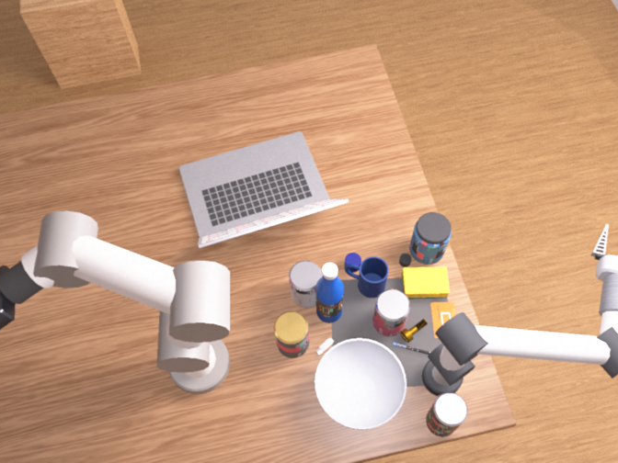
<question>Compute the depth of the can located at column 446, row 414 in camera coordinates.</question>
<answer>1.24 meters.</answer>
<question>is the mug located at column 371, row 273 closer than 3.5 meters to the camera</question>
<answer>Yes.</answer>
<question>Out of pixel column 396, row 326 and pixel column 468, row 71, which one is the farther away?</question>
<answer>Pixel column 468, row 71.</answer>
<question>What depth does the camera see pixel column 259, row 154 at?</question>
<answer>1.68 meters.</answer>
